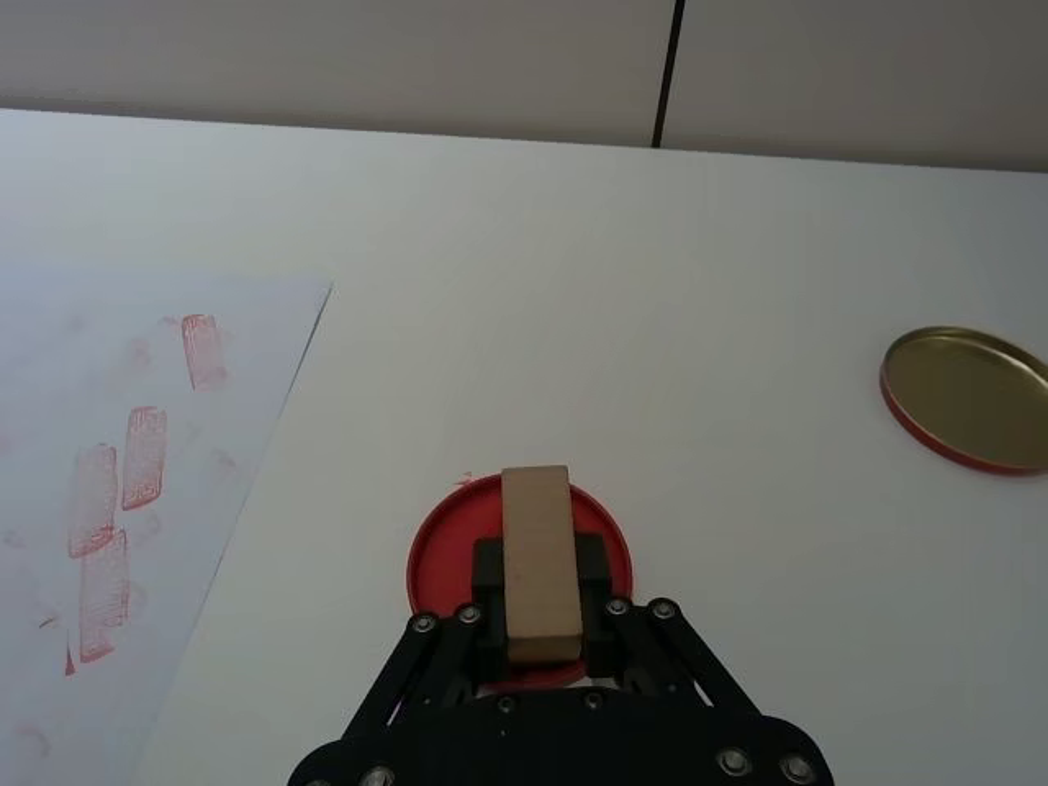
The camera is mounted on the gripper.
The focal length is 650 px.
the stamp longest dimension - 0.049 metres.
required jaw opening for the stamp - 0.018 metres.
the white table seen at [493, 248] camera distance - 0.279 metres.
nearer the camera, the stamp or the gold round lid - The stamp.
